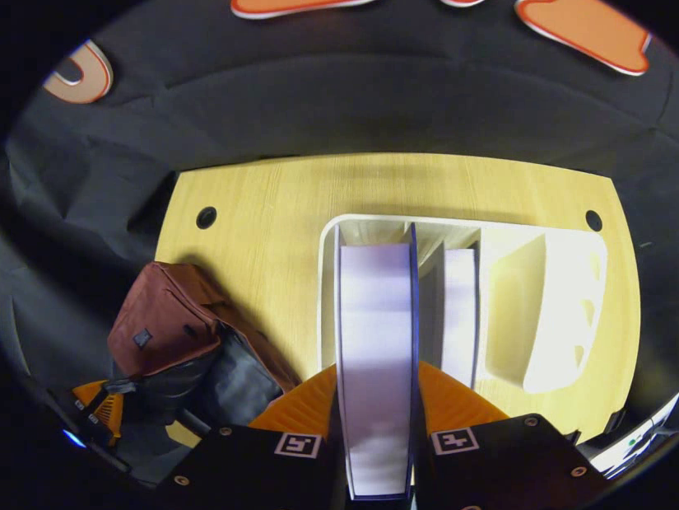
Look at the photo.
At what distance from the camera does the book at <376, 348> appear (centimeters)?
Roughly 11.8 cm from the viewpoint.

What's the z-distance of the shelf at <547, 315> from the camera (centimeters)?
Approximately 22.7 cm.

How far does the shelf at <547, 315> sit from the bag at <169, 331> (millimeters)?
About 550 mm.

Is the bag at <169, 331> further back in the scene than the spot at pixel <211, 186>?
no

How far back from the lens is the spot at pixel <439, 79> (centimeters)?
It's 20.4 cm away.

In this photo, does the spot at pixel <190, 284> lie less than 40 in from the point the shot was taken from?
yes

